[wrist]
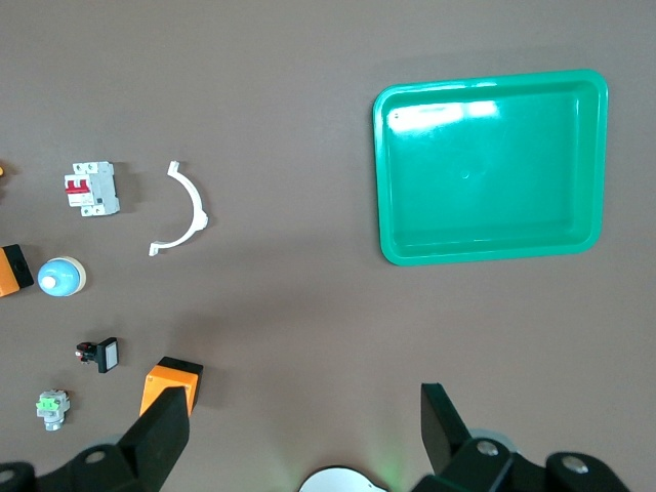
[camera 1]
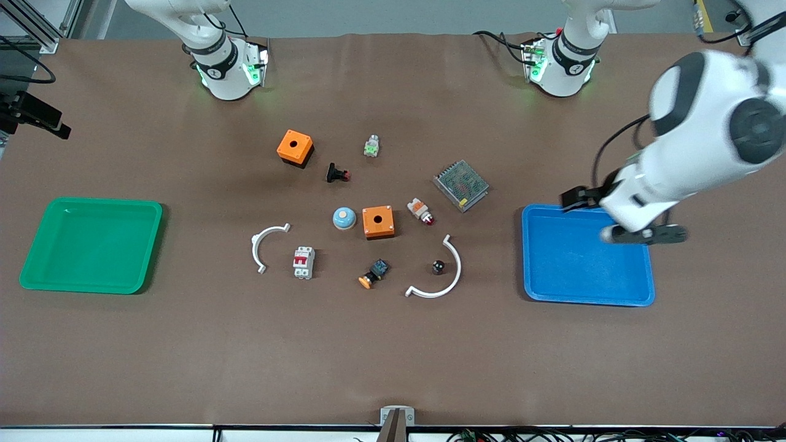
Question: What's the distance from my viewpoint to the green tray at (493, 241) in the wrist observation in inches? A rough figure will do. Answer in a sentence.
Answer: Seen from the camera, the green tray at (493, 241) in the wrist observation lies at a depth of 24 in.

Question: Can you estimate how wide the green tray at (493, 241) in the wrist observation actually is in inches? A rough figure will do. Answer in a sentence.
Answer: The green tray at (493, 241) in the wrist observation is approximately 13 in in width.

